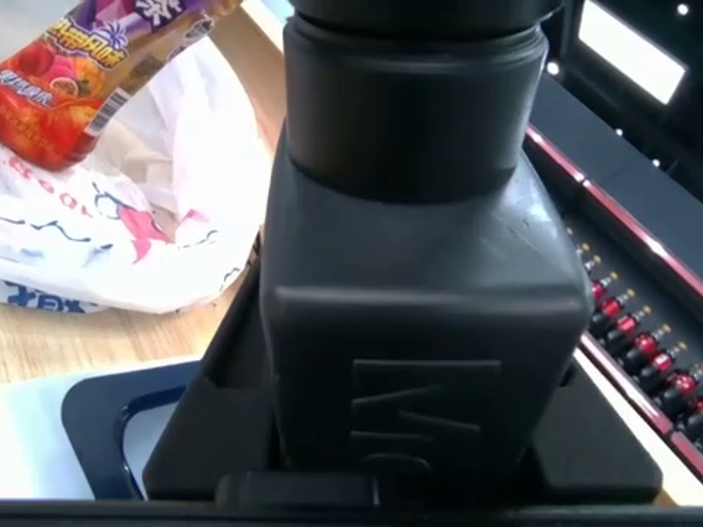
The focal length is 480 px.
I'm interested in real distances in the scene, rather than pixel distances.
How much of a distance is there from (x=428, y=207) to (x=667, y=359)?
102.20 inches

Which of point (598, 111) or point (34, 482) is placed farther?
point (598, 111)

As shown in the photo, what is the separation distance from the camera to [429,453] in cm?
6.8

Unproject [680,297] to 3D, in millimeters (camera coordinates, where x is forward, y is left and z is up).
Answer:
(2246, -1534, -161)

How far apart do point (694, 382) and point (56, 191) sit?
2.569m

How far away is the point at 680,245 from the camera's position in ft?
7.936

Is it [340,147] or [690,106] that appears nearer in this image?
[340,147]

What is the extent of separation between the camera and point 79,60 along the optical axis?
0.257 metres

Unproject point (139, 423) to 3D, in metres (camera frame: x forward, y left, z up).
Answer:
(0.117, 0.053, -0.040)

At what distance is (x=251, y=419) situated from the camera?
7.2 centimetres

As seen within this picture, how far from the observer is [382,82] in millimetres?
55

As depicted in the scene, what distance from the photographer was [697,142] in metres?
2.550

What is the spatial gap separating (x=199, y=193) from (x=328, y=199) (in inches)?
12.47

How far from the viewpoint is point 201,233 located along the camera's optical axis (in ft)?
1.062

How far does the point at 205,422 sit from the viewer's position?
7.1cm

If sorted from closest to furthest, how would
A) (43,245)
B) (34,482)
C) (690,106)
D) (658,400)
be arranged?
(34,482) < (43,245) < (658,400) < (690,106)
